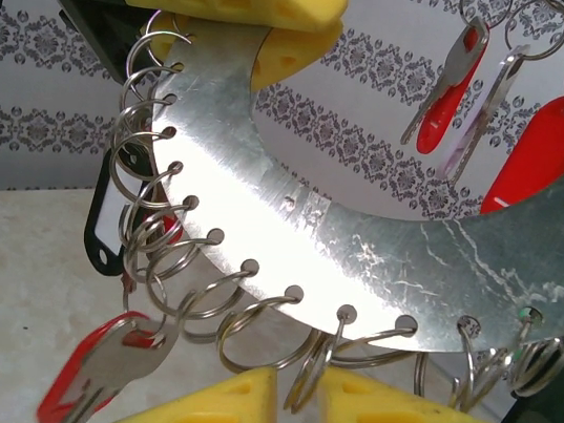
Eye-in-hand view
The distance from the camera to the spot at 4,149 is 64.1 cm.
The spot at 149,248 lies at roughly 10.5 cm from the camera.
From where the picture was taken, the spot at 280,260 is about 8.8 cm away.
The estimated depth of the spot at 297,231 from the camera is 9.0 cm.
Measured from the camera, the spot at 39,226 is 56.5 cm away.
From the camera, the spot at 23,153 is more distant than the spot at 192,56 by 54.0 cm.
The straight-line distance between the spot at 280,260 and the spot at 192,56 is 6.9 cm.
